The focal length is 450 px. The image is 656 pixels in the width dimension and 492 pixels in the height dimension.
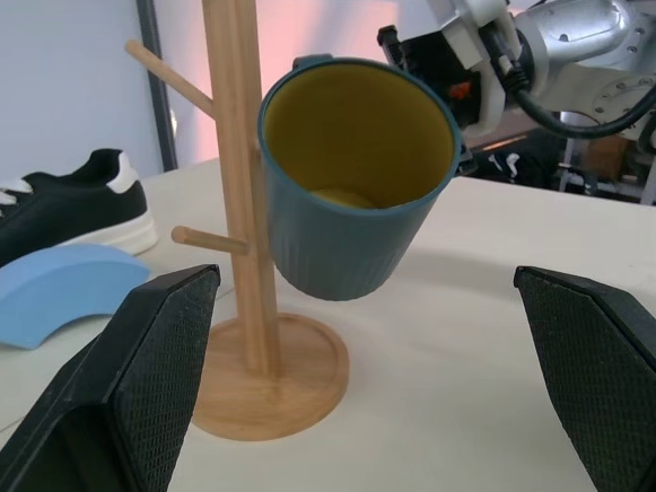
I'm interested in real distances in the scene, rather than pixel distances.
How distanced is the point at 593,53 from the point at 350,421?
0.269 meters

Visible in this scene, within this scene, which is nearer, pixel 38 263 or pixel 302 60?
pixel 302 60

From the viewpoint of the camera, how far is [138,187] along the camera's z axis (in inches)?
19.77

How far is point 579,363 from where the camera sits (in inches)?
3.01

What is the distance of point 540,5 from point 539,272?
0.243 metres

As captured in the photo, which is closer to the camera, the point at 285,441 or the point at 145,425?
the point at 145,425

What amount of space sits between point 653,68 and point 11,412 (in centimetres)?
45.2

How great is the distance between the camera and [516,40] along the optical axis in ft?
0.776

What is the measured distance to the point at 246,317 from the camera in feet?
0.981

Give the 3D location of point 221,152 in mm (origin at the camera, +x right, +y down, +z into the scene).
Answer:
(-60, -53, 254)

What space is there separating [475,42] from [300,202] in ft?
0.436

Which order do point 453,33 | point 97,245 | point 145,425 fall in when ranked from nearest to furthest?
point 145,425 < point 453,33 < point 97,245

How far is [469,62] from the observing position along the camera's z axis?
0.238m

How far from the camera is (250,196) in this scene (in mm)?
258

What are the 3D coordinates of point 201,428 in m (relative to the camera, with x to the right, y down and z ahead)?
(-0.082, 0.119, 0.288)

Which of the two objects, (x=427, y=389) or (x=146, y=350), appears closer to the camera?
(x=146, y=350)

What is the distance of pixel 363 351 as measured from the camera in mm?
356

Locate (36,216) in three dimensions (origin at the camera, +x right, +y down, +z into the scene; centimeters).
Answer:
(-27.2, -2.8, 41.4)

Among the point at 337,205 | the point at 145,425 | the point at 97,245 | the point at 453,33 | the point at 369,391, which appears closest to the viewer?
the point at 145,425

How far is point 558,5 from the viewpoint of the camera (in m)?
0.262

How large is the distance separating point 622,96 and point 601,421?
262 millimetres

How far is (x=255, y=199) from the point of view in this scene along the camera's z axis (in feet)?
0.857

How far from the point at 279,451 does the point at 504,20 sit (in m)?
0.271
